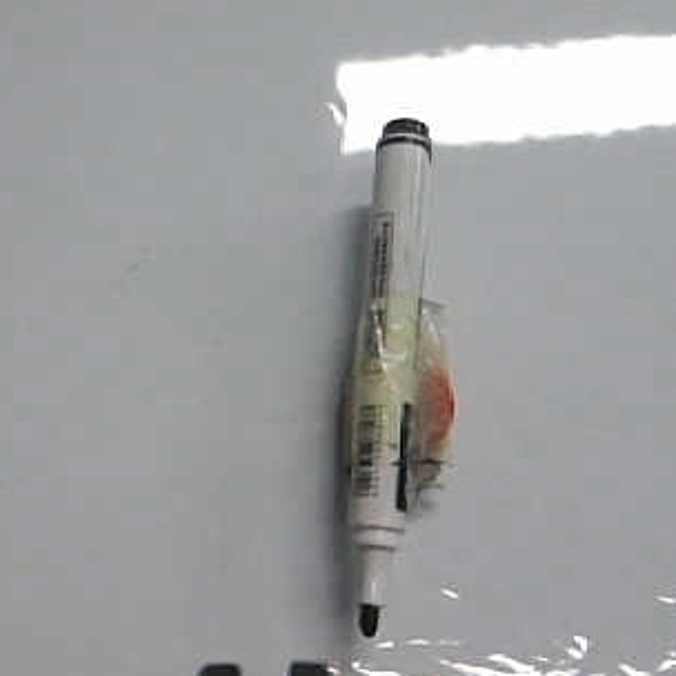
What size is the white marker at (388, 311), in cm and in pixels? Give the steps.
True size: about 13.3 cm
Edges: (369, 635), (400, 120)
Size in pixels = sqrt((400 - 369)^2 + (635 - 120)^2) = 516 px
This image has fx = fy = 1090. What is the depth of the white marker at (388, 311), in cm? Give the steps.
Distance from the camera = focal length * true size / size in pixels = 1090 * 13.3 / 516 = 28.1 cm
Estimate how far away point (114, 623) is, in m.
0.28
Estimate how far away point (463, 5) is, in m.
0.33
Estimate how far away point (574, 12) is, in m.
0.33
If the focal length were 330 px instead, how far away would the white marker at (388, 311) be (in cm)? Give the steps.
Distance from the camera = focal length * true size / size in pixels = 330 * 13.3 / 516 = 8.5 cm
